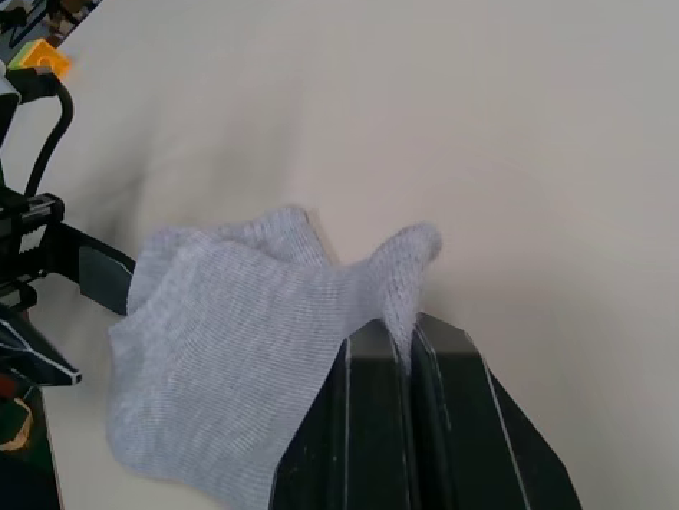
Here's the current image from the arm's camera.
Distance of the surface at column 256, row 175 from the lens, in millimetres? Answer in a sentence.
The surface at column 256, row 175 sits about 274 millimeters away.

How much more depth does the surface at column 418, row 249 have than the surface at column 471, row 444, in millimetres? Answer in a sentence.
The surface at column 418, row 249 is farther by 39 millimeters.

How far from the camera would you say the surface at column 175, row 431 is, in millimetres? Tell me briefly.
Around 177 millimeters.

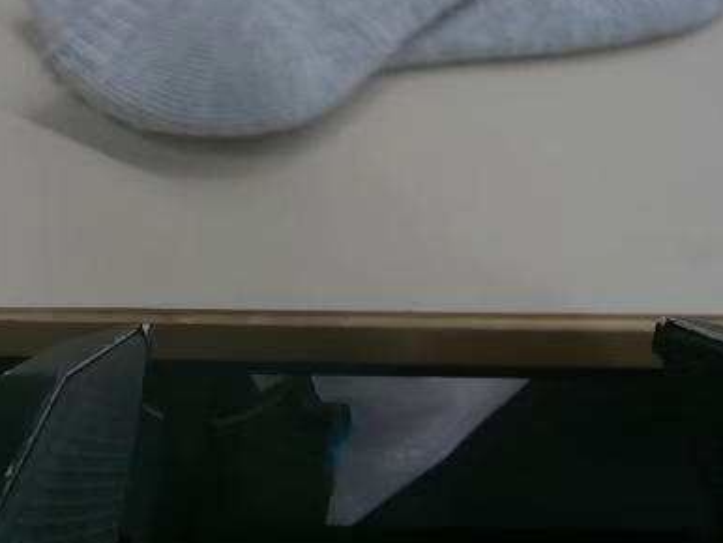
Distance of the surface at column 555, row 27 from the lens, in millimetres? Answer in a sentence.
The surface at column 555, row 27 sits about 189 millimeters away.

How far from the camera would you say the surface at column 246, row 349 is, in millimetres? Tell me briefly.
Around 159 millimeters.

